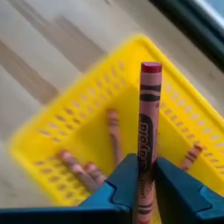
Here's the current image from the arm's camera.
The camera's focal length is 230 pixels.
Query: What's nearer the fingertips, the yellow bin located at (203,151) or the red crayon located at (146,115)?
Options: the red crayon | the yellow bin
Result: the red crayon
